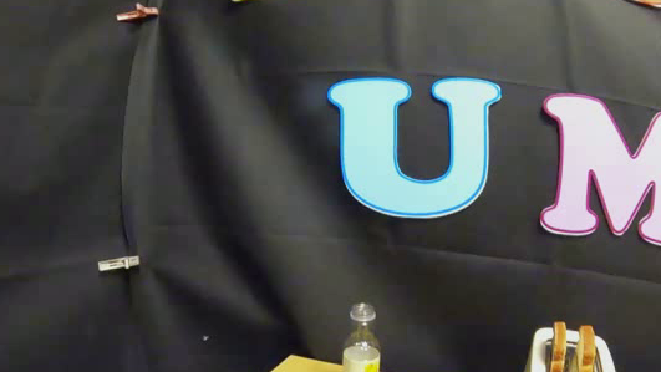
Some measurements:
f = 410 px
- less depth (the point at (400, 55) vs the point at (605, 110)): the point at (605, 110)
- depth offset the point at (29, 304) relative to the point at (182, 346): -23 cm
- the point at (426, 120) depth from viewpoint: 76 cm
